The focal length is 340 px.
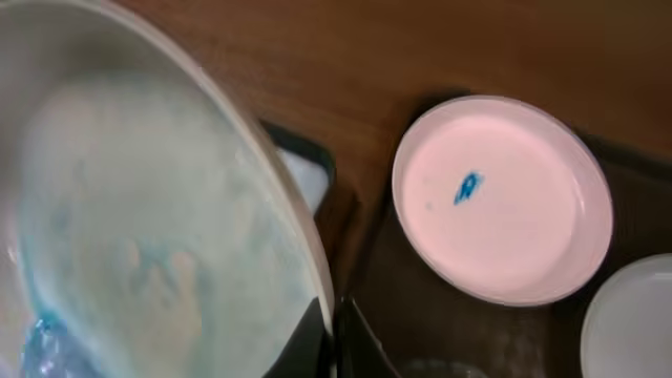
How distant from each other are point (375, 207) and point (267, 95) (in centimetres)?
15.8

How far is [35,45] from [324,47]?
283mm

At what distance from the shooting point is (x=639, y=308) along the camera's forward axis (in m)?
0.27

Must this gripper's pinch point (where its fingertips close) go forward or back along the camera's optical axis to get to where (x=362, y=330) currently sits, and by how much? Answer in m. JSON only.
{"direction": "back", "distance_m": 0.023}

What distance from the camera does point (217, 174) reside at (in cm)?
11.9

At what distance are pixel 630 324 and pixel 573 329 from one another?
4.1cm

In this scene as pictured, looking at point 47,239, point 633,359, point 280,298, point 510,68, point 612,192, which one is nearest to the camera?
point 280,298

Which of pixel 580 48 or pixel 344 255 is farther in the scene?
pixel 580 48

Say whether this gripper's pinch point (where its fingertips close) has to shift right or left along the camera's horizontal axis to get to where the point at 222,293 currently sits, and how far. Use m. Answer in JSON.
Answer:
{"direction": "left", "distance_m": 0.039}

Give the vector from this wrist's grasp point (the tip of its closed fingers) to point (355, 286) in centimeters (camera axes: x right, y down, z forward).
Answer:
(1.8, 4.5, 18.2)

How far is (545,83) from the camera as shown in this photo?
0.35 metres

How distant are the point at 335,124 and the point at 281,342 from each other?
9.73 inches

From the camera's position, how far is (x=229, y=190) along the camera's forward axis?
0.12 metres

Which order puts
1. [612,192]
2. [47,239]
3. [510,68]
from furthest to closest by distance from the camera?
[510,68]
[612,192]
[47,239]

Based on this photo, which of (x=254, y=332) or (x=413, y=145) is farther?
(x=413, y=145)

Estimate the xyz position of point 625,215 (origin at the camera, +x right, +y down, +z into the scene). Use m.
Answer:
(0.261, 0.025, 0.301)

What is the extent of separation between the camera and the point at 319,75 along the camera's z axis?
353 millimetres

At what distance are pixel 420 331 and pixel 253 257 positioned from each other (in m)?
0.20

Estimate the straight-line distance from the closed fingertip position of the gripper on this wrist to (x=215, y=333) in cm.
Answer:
5.4

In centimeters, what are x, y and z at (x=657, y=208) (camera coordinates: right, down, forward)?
(29.2, 1.9, 30.4)

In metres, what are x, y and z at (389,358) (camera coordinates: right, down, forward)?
(0.043, 0.130, 0.259)

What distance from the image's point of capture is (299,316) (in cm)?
11.0

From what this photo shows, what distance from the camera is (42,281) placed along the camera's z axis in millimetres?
142

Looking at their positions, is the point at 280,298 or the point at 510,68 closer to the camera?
the point at 280,298

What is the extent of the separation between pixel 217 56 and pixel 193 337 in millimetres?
313

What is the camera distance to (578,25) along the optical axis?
381mm

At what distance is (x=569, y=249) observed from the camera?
28.3 centimetres
